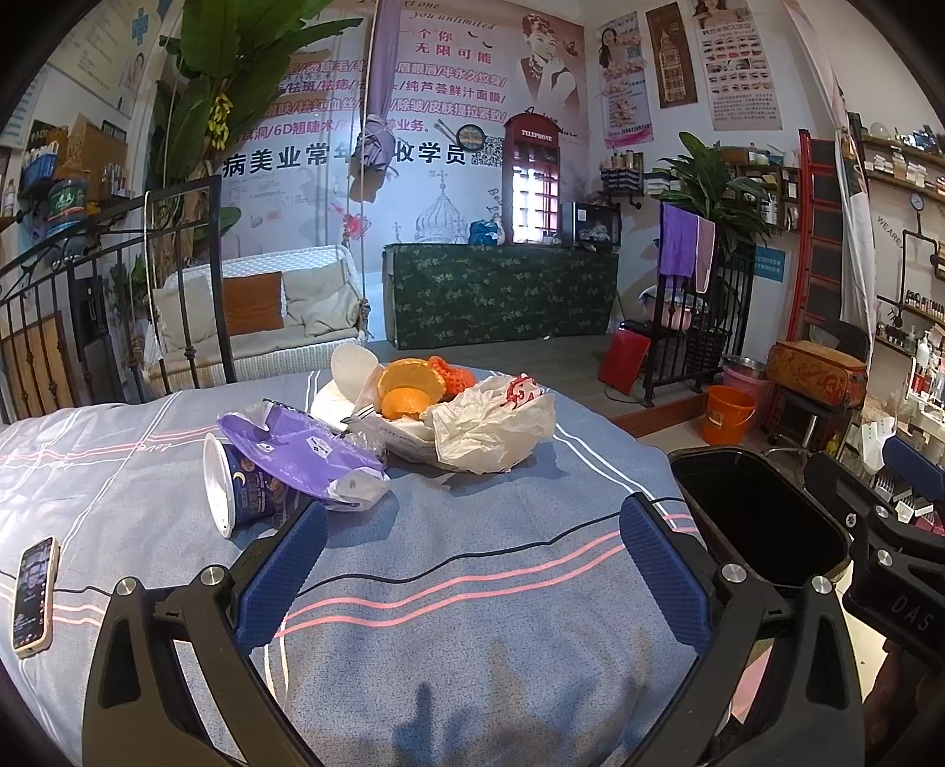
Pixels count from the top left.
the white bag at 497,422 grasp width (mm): 109
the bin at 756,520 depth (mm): 404
